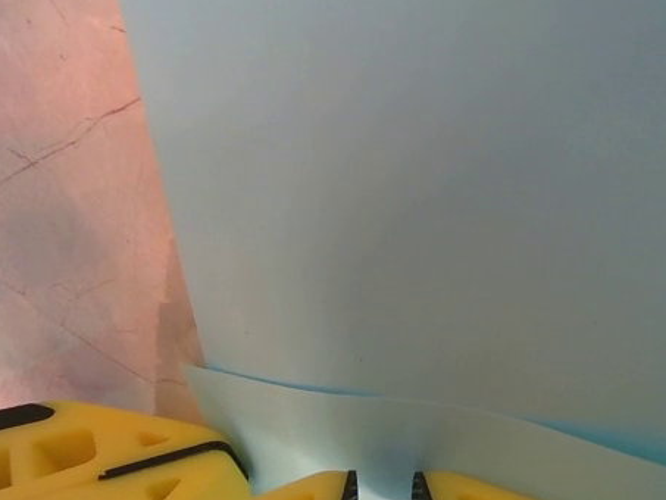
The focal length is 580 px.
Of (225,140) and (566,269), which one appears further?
(225,140)

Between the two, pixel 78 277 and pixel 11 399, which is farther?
pixel 11 399

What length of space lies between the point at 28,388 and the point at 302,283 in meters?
0.12

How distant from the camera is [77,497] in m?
0.10

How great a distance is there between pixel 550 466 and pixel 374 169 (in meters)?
0.04

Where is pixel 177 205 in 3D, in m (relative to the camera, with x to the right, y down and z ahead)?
(-0.026, -0.007, 0.101)

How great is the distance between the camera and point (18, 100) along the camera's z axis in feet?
0.39

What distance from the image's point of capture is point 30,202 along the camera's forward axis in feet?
0.42

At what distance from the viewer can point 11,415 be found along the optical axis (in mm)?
113

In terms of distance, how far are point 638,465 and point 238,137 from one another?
0.225 feet

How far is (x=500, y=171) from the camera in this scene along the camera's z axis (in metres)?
0.07

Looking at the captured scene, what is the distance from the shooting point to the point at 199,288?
105 mm

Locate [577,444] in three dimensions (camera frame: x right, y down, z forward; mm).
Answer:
(31, 24, 69)

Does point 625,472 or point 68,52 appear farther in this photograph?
point 68,52

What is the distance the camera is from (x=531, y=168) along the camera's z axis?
0.06 meters

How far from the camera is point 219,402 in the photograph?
0.11m

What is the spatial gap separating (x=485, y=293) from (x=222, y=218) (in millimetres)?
45
